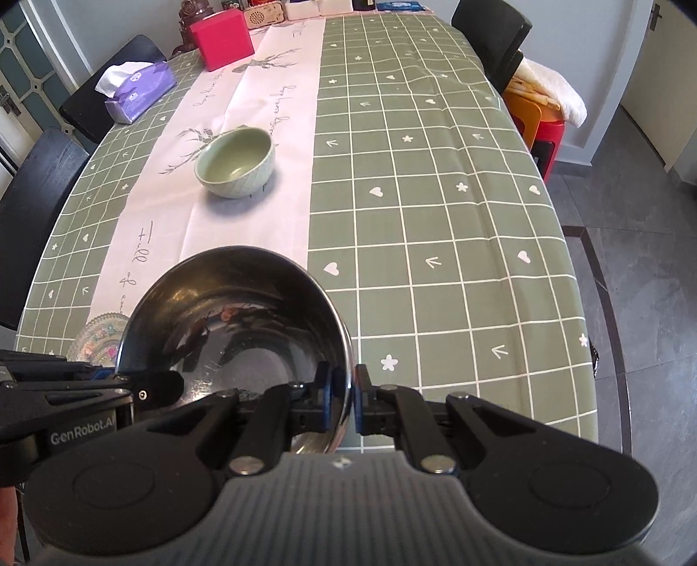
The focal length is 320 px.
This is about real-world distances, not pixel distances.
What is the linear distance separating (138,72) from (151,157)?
29.4 cm

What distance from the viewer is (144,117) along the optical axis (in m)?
0.533

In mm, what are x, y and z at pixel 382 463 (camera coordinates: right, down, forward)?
(8, 33, 57)

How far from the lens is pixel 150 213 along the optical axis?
391 mm

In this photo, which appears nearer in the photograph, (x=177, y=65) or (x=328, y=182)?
(x=328, y=182)

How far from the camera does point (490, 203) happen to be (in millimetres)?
332

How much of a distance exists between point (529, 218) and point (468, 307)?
14.2 centimetres

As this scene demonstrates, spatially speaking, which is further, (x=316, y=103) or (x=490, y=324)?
(x=316, y=103)

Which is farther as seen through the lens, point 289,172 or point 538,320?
point 289,172

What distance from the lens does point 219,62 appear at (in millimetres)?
570

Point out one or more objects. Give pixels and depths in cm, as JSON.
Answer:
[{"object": "counter", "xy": [436, 218], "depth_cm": 33.2}]

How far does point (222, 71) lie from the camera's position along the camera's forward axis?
0.570m

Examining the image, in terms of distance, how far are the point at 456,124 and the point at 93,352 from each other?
21.55 inches

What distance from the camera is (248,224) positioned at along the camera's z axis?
0.355 metres

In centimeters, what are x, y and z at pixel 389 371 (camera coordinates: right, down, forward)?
(3.9, 6.7, 27.0)

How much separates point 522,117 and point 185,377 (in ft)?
3.244

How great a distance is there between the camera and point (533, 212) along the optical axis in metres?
0.324

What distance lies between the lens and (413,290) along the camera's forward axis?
30.0cm
